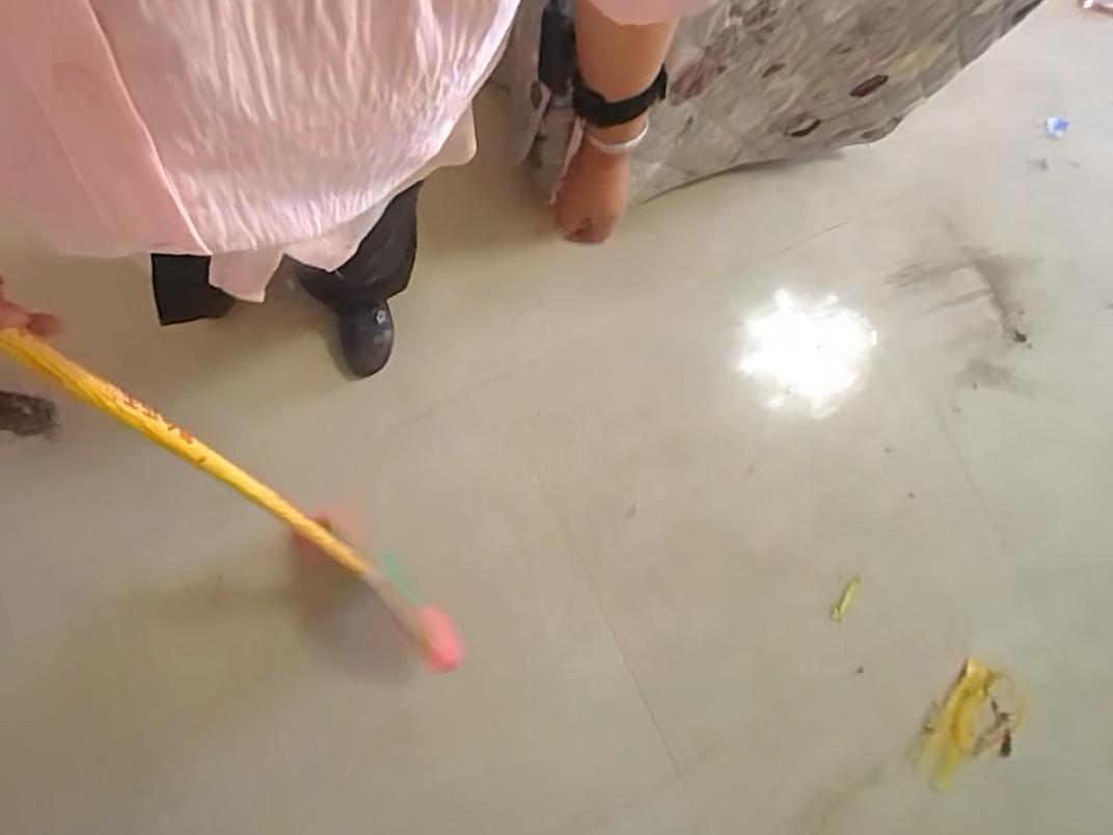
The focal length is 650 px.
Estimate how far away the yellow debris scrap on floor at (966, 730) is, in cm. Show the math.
Edge pixels: (1008, 679), (932, 784)
Real span ≈ 23.1 cm
Span in pixels = √((1008 - 932)² + (784 - 679)²) = 130 px
Distance = focal length · real span / span in pixels = 650 · 23.1 / 130 = 115.5 cm
